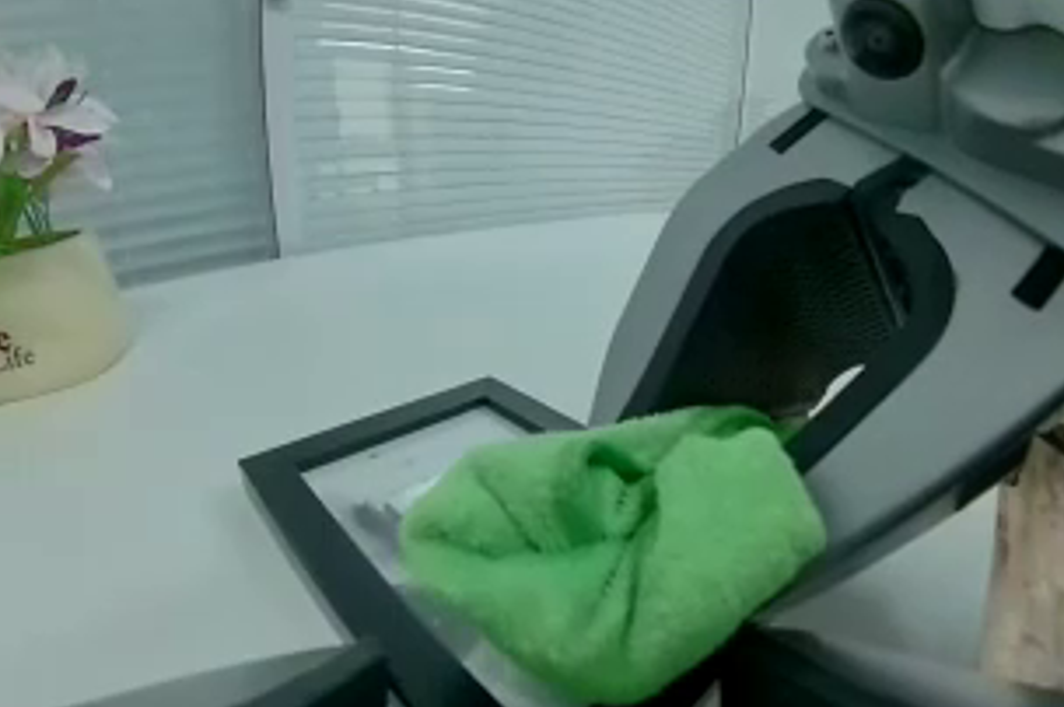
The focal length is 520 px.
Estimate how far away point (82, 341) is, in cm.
23.4
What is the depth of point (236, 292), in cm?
39.5
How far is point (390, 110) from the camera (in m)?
0.56
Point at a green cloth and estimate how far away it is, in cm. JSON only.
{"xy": [610, 551], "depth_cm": 8.5}
